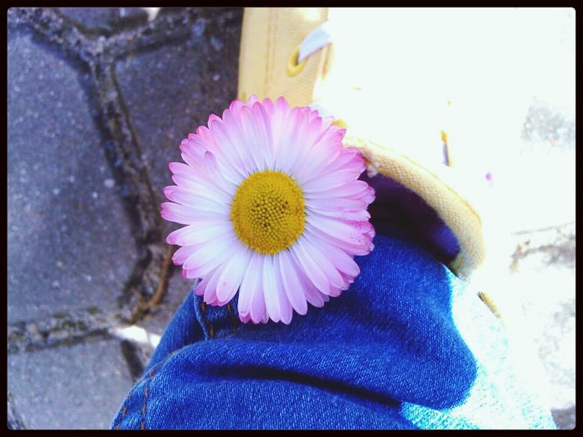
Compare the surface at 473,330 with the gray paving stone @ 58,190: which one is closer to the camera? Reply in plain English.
That would be the surface at 473,330.

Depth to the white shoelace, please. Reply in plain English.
Estimated at 41.2 centimetres.

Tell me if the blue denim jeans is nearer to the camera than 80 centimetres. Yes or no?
yes

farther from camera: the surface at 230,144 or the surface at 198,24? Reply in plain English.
That's the surface at 198,24.

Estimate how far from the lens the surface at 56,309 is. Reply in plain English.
Estimated at 47.8 centimetres.

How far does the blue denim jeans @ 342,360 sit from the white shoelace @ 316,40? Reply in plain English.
About 16.7 centimetres.

